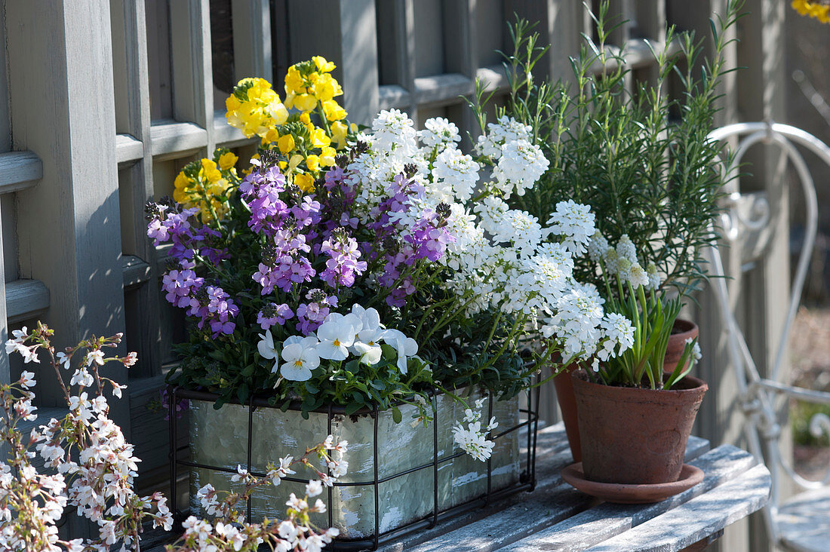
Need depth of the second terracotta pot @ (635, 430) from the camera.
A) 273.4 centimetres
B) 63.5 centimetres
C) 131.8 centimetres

C

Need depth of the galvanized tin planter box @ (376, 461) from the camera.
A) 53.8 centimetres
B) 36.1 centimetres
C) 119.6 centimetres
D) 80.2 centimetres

C

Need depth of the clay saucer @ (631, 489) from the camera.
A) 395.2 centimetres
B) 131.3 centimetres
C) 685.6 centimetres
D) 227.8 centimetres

B

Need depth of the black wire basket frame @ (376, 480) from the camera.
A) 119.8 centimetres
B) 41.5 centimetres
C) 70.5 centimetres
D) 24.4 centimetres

A

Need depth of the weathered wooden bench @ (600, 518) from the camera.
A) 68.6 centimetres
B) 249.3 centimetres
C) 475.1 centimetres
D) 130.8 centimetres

D

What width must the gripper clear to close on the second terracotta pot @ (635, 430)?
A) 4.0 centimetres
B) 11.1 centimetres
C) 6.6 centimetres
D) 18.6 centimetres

B

